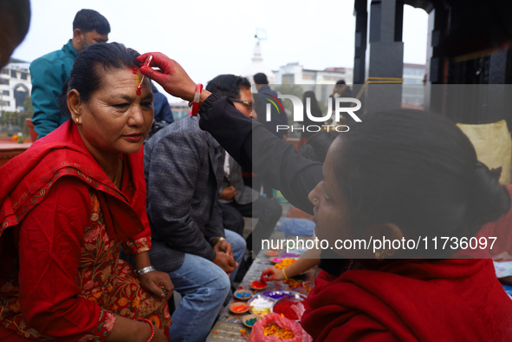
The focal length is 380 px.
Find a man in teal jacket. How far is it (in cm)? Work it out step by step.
Position in the image: (61, 69)
Endpoints: (34, 128), (93, 10)
Size in the image = sqrt((93 - 34)^2 + (128 - 10)^2) = 132 px
Physical size ≈ 75.0 cm
Depth = focal length * physical size / size in the image = 380 * 75.0 / 132 = 215.9 cm
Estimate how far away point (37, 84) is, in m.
2.16
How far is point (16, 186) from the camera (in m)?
1.11
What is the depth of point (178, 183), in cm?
179.0
